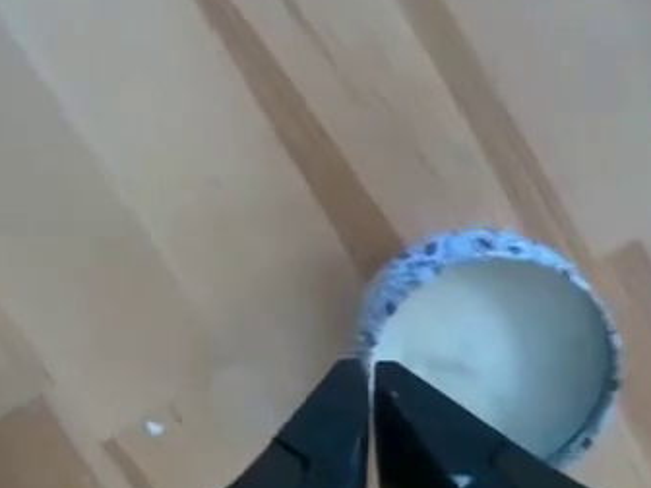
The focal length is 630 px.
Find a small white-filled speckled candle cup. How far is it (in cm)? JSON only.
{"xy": [485, 314], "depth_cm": 14.5}
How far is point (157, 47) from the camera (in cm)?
15.8
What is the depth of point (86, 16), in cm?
15.6
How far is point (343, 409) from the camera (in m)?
0.08
